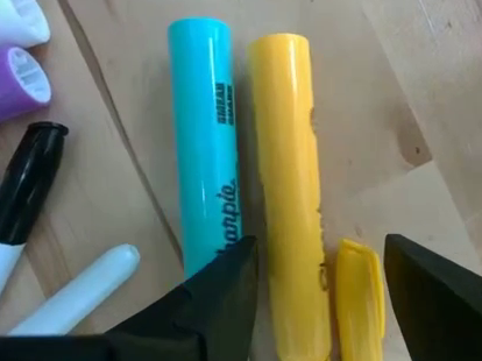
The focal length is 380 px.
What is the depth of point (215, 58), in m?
0.105
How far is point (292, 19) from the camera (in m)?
0.121
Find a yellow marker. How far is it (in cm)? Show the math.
Pixel: (278, 51)
Endpoints: (267, 221), (319, 216)
Size in pixels = √((319 - 267)² + (221 - 216)²) = 52 px
Real size ≈ 1.5 cm
Depth = focal length · real size / size in pixels = 380 · 1.5 / 52 = 11.0 cm
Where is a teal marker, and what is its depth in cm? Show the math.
Pixel: (198, 34)
Endpoints: (178, 148), (236, 144)
Size in pixels = √((236 - 178)² + (148 - 144)²) = 58 px
Real size ≈ 1.6 cm
Depth = focal length · real size / size in pixels = 380 · 1.6 / 58 = 10.5 cm
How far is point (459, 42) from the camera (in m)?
0.122
